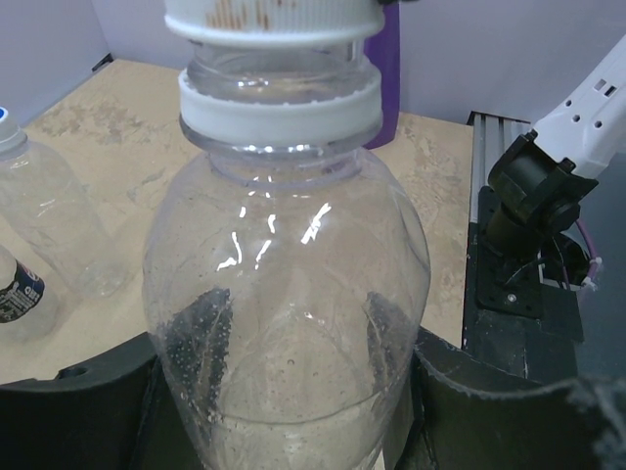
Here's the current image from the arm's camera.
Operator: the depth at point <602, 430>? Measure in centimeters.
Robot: The camera is 3.4 cm from point <602, 430>.
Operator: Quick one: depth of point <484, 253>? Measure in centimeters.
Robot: I'd say 46.4 cm.
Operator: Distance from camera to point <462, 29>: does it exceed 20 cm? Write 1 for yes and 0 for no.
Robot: 1
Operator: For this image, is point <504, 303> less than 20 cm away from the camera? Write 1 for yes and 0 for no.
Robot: 0
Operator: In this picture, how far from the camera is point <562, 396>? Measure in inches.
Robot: It's 1.5 in away.
